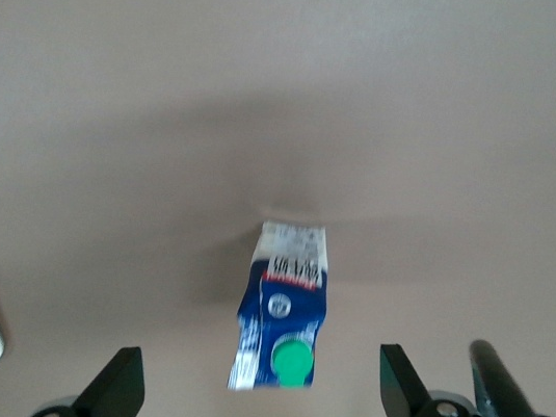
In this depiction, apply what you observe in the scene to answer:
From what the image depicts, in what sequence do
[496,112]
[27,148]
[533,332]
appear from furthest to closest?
[533,332] → [27,148] → [496,112]

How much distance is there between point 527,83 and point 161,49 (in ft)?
1.290

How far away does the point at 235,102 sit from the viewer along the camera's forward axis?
0.443 meters

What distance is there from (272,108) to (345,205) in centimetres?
14.1

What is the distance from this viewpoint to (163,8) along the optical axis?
0.414m

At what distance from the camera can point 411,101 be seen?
1.420 feet

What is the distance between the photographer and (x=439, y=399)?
11.2 cm

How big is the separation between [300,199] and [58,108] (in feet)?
0.962

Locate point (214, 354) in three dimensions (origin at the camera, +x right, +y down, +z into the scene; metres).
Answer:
(-0.088, 0.202, 0.561)

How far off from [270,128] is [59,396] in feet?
1.664

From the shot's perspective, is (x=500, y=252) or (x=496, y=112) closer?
(x=496, y=112)

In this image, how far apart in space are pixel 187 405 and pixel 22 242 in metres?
0.322

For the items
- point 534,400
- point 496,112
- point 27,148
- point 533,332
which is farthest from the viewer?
point 534,400

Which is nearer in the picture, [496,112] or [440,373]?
[496,112]

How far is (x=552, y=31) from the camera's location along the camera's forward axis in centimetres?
40.2

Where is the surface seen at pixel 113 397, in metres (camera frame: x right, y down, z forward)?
(-0.051, 0.059, 0.125)

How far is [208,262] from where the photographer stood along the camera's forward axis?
1.680ft

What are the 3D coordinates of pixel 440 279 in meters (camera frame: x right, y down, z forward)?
(0.206, 0.090, 0.504)

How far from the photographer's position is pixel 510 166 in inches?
17.76

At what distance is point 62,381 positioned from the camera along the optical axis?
0.589m

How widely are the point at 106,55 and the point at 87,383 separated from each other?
45.6 centimetres

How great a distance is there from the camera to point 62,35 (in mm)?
429

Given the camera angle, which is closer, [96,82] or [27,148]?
[96,82]
